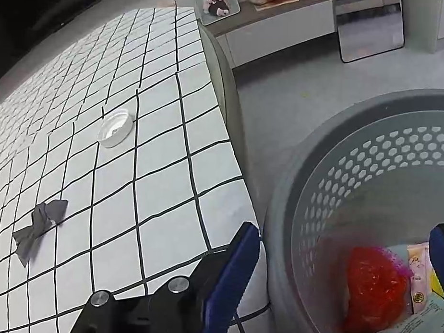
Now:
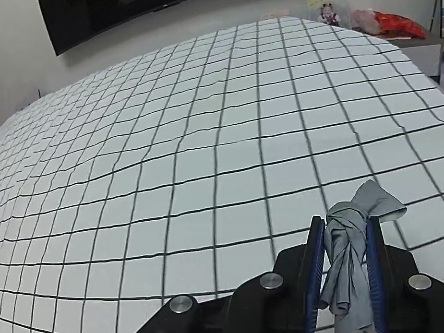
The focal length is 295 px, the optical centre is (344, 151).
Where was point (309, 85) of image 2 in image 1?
[103, 71]
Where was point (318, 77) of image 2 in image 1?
[113, 61]
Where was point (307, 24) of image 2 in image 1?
[140, 13]
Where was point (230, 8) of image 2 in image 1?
[121, 11]
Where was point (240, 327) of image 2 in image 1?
on the gripper
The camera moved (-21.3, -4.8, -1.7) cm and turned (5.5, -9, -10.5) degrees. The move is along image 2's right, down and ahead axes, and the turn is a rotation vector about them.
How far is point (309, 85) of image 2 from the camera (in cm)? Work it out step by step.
Match in image 1: (103, 71)
Lens distortion: too large to triangulate
Estimated depth ≈ 36.5 cm
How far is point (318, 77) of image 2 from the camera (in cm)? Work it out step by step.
Match in image 1: (113, 61)
Lens distortion: too large to triangulate
Estimated depth ≈ 38.0 cm
